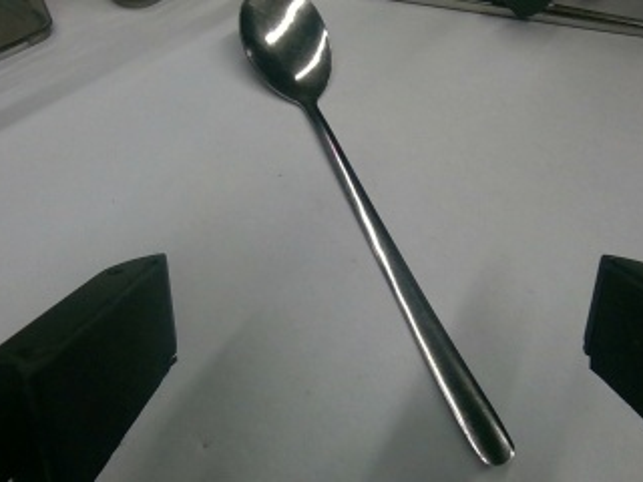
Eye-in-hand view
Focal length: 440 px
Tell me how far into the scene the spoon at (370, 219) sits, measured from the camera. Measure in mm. 145 millimeters
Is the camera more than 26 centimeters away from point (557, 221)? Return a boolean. false
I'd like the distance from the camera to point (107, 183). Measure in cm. 14.2 centimeters
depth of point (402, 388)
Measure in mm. 117 millimeters
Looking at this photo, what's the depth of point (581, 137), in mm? 182 millimeters
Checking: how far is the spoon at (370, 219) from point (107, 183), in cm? 8.5 centimeters
